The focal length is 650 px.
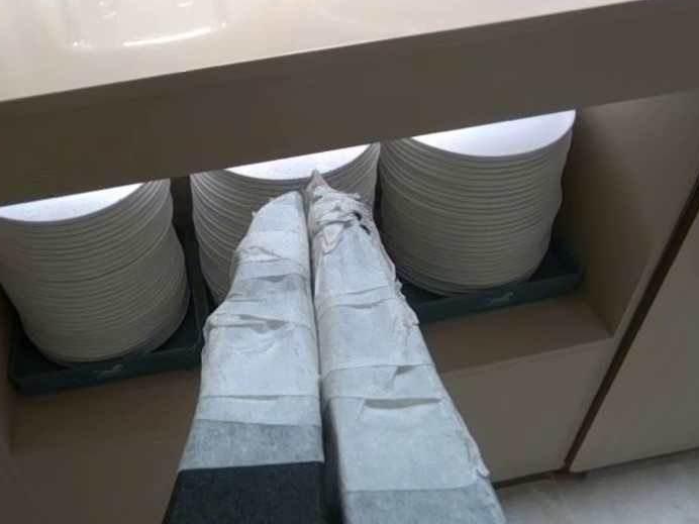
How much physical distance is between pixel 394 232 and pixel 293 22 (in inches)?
16.90

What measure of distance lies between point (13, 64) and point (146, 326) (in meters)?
0.428

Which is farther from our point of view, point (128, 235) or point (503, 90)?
point (128, 235)

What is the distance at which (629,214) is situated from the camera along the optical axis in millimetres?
843

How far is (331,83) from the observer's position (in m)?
0.517

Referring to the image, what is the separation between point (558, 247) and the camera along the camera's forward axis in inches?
38.61

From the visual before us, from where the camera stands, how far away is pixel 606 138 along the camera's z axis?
33.25 inches

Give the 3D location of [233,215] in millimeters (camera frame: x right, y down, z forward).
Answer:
(-140, -55, 755)

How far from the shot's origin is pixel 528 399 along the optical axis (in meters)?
0.984

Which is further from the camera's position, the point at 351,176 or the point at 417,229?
the point at 417,229

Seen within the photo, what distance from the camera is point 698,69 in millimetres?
632

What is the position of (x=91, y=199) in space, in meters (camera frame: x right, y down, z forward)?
(-0.286, -0.069, 0.677)

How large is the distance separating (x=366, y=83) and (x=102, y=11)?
25.0 centimetres

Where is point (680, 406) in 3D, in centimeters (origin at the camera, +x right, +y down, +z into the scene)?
(52.3, 23.1, 112.1)

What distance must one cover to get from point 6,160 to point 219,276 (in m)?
0.384

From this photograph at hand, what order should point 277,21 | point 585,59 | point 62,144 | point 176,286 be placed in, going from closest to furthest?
point 62,144
point 277,21
point 585,59
point 176,286

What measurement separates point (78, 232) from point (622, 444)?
94.6 centimetres

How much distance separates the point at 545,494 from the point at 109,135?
1005 mm

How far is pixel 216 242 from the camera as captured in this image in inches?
31.81

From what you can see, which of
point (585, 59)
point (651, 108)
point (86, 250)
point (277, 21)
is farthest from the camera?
point (651, 108)

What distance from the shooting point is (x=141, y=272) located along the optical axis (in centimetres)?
78.0

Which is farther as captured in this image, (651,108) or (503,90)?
(651,108)

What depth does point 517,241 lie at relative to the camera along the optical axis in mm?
891
